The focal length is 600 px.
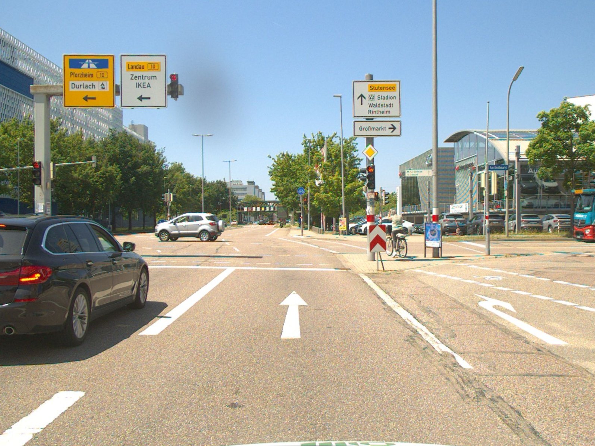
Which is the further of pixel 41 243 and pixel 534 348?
pixel 534 348

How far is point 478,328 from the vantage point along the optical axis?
880 cm

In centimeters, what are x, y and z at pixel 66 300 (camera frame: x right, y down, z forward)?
(-240, 76, 632)

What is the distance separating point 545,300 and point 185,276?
848 centimetres

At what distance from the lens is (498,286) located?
45.4 feet

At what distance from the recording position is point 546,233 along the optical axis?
131 feet

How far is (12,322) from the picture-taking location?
5.68 m

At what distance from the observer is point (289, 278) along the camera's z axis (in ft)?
49.4

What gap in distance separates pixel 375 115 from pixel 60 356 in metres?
16.3

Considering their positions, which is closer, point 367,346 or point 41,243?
point 41,243

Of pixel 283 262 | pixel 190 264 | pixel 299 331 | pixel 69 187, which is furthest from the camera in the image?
pixel 69 187

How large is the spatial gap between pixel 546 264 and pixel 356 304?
442 inches

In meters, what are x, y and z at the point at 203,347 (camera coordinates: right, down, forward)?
(-1.10, 1.40, 7.15)

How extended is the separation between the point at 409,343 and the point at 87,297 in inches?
158

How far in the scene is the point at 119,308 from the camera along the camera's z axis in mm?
8901

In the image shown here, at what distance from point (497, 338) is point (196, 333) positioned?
13.3 ft

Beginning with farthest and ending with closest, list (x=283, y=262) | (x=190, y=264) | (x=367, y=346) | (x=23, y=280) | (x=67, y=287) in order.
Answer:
1. (x=283, y=262)
2. (x=190, y=264)
3. (x=367, y=346)
4. (x=67, y=287)
5. (x=23, y=280)

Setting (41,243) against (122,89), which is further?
(122,89)

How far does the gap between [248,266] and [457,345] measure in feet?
37.8

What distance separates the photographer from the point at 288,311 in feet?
32.8

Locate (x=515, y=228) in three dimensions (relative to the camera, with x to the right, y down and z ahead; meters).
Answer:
(16.07, 0.39, 43.83)

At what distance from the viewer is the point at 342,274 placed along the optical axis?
644 inches

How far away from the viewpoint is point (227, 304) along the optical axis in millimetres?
10608
